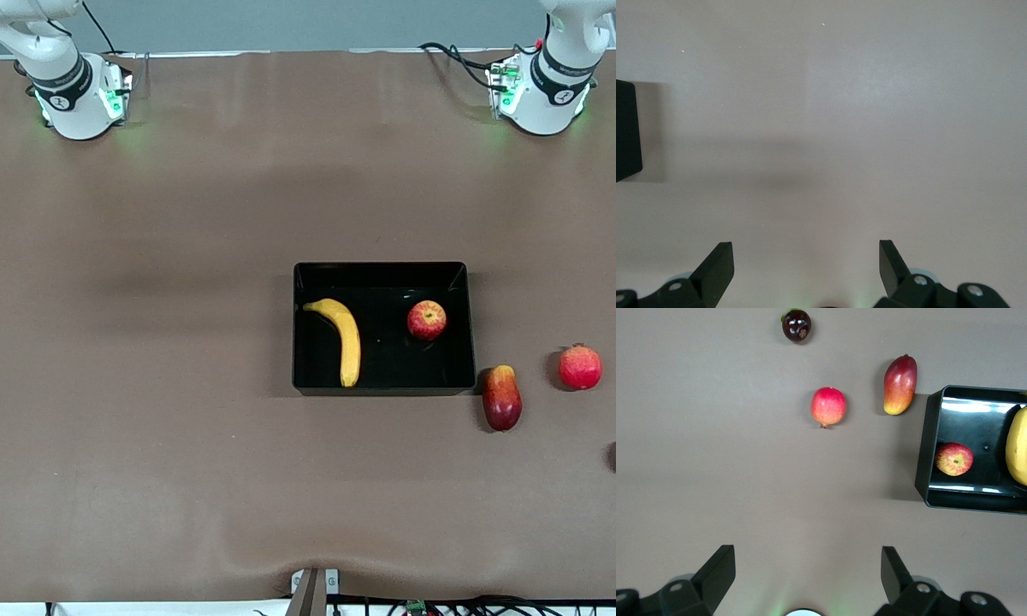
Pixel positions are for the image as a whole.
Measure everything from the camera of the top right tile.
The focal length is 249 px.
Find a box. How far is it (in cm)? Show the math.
Location: (625, 131)
Edges: (629, 82), (629, 176)
Size in pixels = 176 − 82 = 94 px
True size ≈ 22.4 cm
Distance = focal length × true size ÷ size in pixels = 249 × 22.4 ÷ 94 = 59.3 cm
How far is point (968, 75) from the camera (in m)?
0.56
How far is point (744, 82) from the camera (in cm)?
58.9
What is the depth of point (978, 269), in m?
0.66
